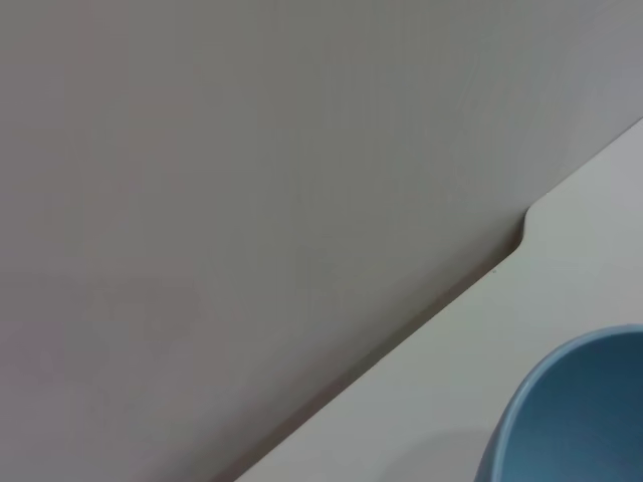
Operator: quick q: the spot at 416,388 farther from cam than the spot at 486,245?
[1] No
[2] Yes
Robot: 1
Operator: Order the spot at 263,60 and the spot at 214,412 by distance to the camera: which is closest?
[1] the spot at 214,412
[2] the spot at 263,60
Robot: 2
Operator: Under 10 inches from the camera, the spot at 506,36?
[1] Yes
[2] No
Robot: 2
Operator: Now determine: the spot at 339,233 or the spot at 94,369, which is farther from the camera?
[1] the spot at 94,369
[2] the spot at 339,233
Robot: 2
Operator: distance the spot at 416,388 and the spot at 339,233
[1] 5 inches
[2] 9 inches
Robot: 1
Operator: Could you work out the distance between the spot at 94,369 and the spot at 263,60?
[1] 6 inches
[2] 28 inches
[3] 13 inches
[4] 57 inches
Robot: 1
